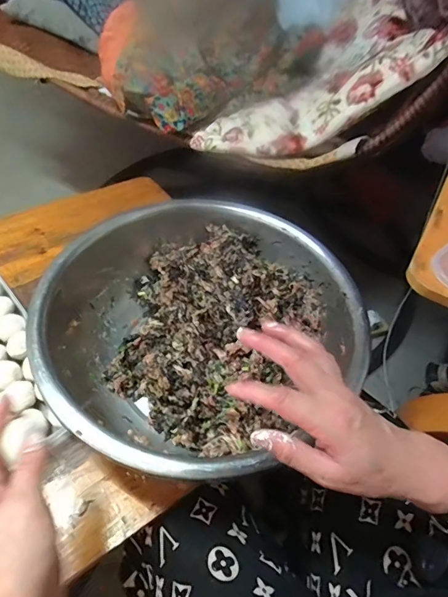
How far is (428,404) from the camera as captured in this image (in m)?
0.561

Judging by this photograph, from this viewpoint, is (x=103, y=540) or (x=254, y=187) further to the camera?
(x=254, y=187)

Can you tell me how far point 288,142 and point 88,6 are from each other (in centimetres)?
75.7

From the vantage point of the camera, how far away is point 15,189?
60.36 inches

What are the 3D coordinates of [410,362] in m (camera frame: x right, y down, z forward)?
(0.517, 0.179, 1.128)

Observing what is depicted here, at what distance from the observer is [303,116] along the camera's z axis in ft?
2.535

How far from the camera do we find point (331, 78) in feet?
2.541

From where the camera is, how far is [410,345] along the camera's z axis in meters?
1.118

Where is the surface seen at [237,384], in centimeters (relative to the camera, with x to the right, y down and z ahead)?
(1.1, 7.0, 32.7)

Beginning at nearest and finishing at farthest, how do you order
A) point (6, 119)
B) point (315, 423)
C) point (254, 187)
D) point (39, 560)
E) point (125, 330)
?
point (39, 560), point (315, 423), point (125, 330), point (254, 187), point (6, 119)

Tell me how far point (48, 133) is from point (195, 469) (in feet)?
5.784

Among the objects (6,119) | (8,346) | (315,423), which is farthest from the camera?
(6,119)

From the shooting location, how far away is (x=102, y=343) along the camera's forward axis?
0.568m

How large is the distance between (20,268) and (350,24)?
1.012 meters

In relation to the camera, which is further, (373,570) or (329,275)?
(329,275)

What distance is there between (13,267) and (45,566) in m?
0.528

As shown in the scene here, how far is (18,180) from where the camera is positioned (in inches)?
62.66

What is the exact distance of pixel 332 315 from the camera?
1.789 ft

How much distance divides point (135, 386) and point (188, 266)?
0.186 m

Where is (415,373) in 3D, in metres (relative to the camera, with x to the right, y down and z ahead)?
(0.532, 0.208, 1.127)

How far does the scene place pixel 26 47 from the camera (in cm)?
105.4

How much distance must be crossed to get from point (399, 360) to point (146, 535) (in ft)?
2.892

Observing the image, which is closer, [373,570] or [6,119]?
[373,570]
